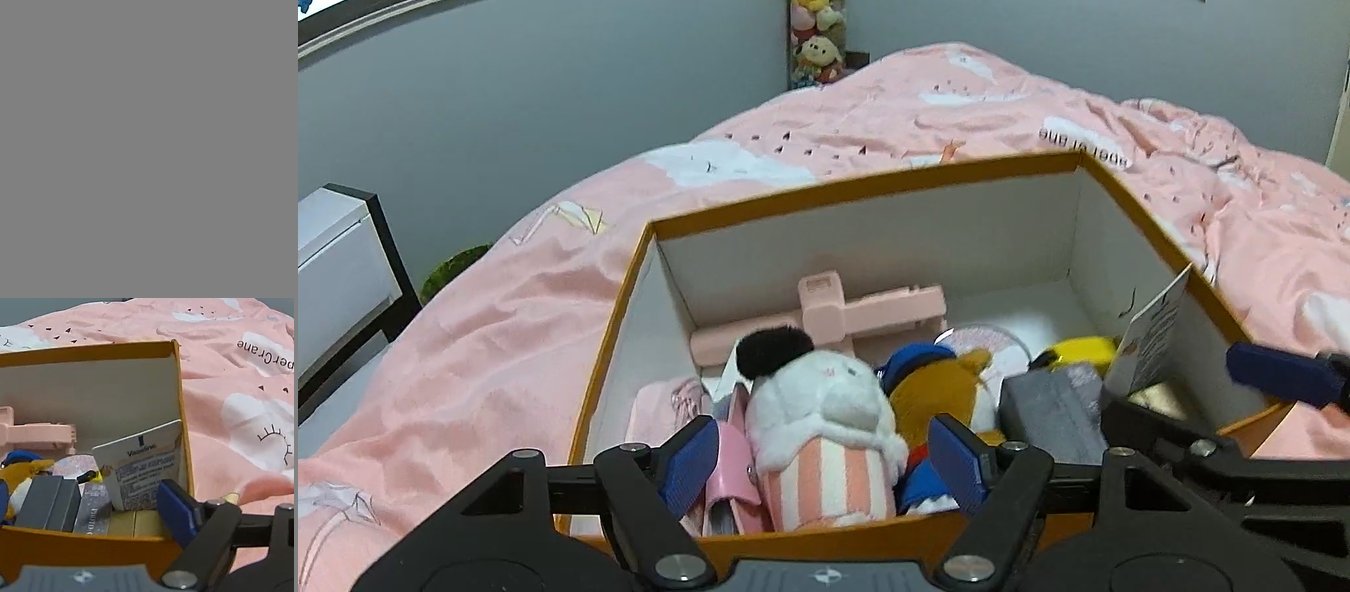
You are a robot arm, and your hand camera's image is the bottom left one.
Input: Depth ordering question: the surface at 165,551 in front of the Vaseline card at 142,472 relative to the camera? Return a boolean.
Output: True
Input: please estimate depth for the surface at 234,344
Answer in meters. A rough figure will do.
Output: 0.70 m.
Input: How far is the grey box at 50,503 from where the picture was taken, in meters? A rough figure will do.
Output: 0.21 m.
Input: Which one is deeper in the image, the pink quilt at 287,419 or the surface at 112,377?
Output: The pink quilt at 287,419.
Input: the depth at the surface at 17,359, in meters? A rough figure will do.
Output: 0.32 m.
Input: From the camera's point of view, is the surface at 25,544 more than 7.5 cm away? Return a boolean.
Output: True
